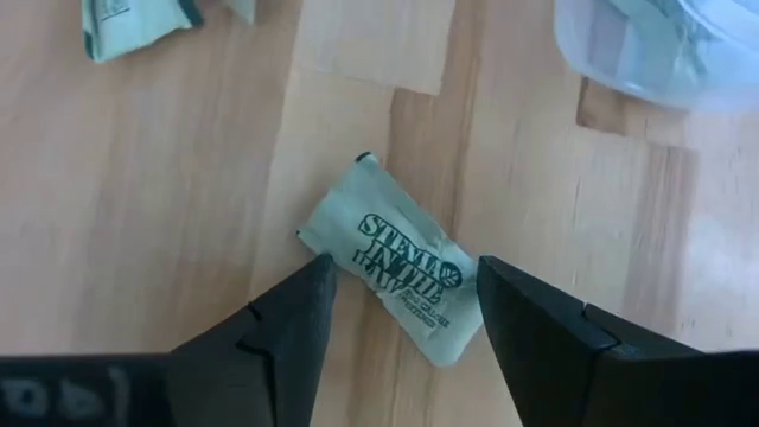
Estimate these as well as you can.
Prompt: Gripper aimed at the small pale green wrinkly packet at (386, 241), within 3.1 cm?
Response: Yes.

